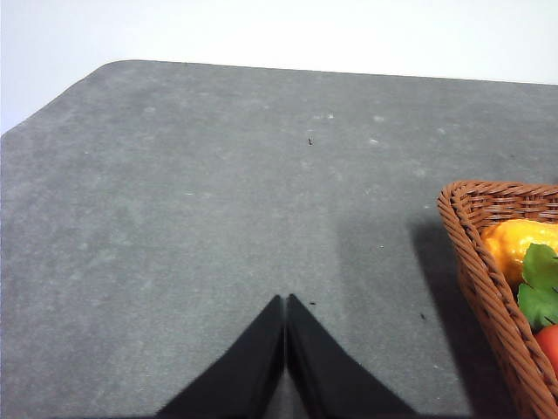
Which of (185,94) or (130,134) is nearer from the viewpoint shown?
(130,134)

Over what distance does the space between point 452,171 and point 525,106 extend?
0.956ft

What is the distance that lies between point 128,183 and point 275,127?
8.08 inches

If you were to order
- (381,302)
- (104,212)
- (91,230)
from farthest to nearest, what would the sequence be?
(104,212), (91,230), (381,302)

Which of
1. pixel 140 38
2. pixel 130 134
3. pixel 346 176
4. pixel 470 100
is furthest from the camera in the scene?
pixel 140 38

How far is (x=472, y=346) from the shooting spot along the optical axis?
0.255 m

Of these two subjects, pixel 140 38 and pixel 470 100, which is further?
pixel 140 38

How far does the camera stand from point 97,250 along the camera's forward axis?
0.306 m

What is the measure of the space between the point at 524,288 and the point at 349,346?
4.18 inches

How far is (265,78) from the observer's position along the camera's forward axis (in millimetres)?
680

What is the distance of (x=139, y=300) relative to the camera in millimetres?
269

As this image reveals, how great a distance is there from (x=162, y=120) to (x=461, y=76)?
535 mm

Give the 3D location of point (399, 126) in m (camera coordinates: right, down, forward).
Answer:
(0.148, -0.112, 0.537)

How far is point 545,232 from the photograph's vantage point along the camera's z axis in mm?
251

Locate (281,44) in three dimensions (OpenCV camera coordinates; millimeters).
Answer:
(-16, -285, 686)

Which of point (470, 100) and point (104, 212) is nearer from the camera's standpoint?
point (104, 212)

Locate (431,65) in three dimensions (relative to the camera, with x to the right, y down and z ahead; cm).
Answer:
(25.1, -25.6, 70.9)

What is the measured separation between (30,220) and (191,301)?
0.554 feet

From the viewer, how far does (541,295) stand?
222mm

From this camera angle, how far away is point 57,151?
428 millimetres

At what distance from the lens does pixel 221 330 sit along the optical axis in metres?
0.253

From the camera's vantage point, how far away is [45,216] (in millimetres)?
338

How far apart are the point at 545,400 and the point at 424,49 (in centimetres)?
65.5
